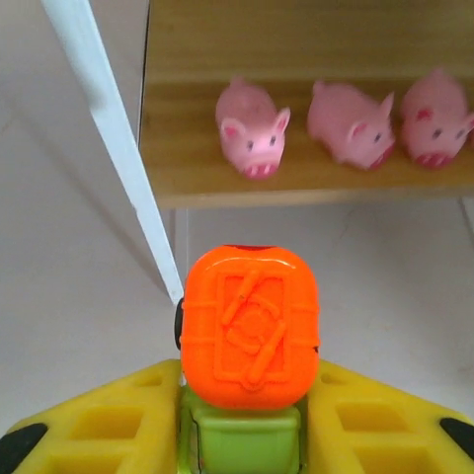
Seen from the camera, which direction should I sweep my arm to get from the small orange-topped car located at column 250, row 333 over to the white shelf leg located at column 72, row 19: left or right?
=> Left
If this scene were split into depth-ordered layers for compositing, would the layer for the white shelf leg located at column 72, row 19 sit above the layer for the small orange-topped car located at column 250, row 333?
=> No
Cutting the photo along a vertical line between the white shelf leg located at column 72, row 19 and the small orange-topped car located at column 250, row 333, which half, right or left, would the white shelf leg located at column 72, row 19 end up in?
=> Left
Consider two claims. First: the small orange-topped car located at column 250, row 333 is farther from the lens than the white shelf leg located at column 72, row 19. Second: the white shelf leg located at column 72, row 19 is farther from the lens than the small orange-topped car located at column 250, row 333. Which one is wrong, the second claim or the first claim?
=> The first claim
